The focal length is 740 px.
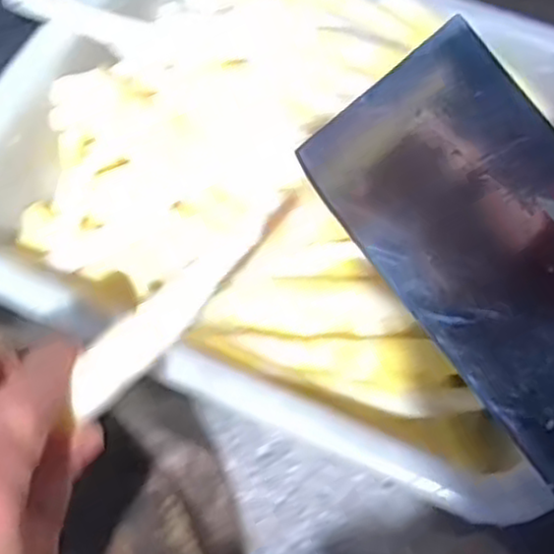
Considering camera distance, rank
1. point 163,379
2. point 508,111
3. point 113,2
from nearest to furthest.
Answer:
point 508,111 < point 163,379 < point 113,2

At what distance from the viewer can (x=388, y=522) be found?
1.614ft

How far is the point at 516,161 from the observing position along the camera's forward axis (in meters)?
0.277

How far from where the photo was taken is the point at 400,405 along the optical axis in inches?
17.69

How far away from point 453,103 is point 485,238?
5.7 cm

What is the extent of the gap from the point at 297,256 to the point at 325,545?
183 millimetres

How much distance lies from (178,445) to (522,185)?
1.026ft

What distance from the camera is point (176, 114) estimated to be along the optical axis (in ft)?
1.509

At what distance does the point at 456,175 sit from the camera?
29.3 centimetres

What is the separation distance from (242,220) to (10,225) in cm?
16.3

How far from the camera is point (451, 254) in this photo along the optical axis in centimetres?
31.1

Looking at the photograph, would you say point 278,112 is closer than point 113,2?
Yes

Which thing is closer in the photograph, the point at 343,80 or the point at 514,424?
the point at 514,424

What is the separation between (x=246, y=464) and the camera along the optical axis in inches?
19.97

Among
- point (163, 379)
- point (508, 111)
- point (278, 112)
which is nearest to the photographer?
point (508, 111)

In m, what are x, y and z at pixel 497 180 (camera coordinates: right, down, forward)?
(0.084, -0.037, 0.285)

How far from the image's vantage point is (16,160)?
0.492m

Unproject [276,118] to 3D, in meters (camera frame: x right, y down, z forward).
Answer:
(-0.001, -0.100, 0.460)

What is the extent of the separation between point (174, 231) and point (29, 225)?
0.112 m

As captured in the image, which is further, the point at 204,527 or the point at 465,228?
the point at 204,527

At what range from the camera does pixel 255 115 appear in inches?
18.14

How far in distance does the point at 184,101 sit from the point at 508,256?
0.244 meters

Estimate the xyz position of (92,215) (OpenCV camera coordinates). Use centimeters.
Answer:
(-12.5, -4.2, 49.8)
